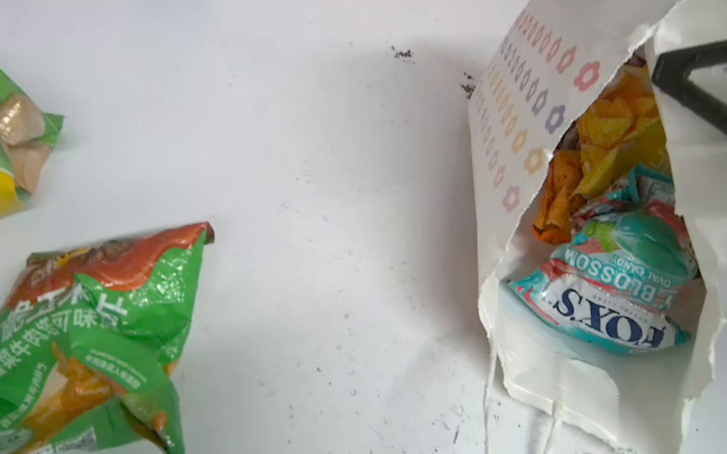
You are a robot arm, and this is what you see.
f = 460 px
1. Depth comparison between the crinkly teal foil packet at 605,303 and the orange-yellow foil packet at 605,134: which is farther?
[A] the crinkly teal foil packet
[B] the orange-yellow foil packet
B
2. How far does the surface at 95,121 lie from the point of view of this shot?
[A] 35.5 cm
[B] 59.0 cm
A
3. The surface at 439,285 — depth?
[A] 16.5 cm
[B] 7.6 cm
[C] 35.7 cm
C
4. The surface at 654,59 vs the surface at 646,285: is the first one farther from the camera?
[A] Yes
[B] No
B
5. Roughly how far is the orange-yellow foil packet at 605,134 from the crinkly teal foil packet at 605,303 in the actual scene?
[A] 3.5 cm
[B] 26.4 cm
[C] 6.8 cm
[D] 13.4 cm
D
